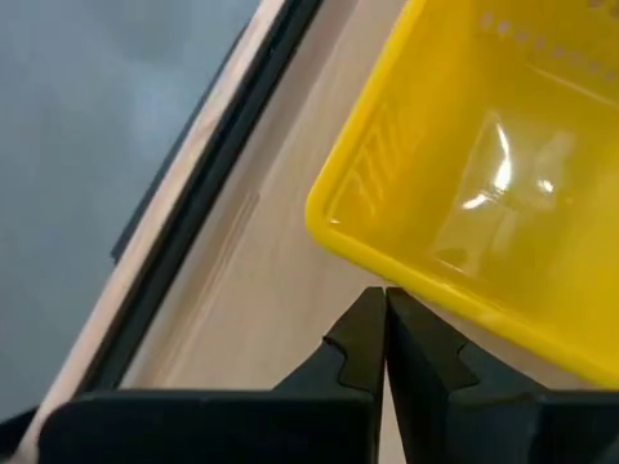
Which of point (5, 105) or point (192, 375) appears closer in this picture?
point (192, 375)

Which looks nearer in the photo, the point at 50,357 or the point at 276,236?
the point at 276,236

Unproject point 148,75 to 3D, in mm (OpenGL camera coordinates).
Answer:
(-442, 436, -1210)

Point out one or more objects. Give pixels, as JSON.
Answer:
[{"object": "yellow basket", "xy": [556, 193]}]

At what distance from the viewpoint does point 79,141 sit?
3.978 ft

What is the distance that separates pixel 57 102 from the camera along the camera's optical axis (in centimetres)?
123.0

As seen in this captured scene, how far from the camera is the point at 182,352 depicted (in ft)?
0.999

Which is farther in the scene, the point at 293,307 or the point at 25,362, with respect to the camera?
the point at 25,362

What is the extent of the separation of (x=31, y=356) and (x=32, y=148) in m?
0.563

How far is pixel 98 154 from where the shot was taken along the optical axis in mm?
1202

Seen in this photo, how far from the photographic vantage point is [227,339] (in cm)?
29.9

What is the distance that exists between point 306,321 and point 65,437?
0.254 metres

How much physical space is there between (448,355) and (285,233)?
0.781ft

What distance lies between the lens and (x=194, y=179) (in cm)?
30.1

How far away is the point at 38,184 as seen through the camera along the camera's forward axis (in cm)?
121.3

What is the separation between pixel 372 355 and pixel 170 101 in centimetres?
125.3

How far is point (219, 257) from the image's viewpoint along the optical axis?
12.01 inches

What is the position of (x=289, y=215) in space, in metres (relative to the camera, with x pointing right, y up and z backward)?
(-0.013, 0.011, -0.302)
